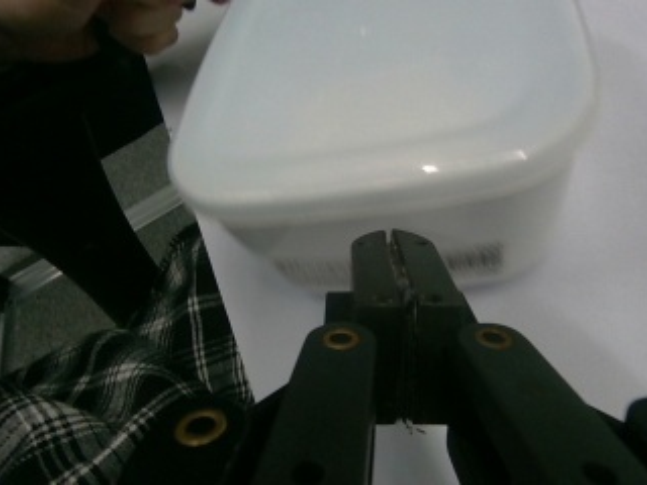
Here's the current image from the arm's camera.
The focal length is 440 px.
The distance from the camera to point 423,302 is 7 cm.
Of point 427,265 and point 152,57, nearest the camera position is point 427,265.
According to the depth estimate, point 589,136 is 16 cm from the camera.
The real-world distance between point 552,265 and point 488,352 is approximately 9 cm.
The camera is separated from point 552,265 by 14 cm.
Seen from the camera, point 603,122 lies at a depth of 16 cm.
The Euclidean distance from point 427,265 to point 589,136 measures 12 cm.
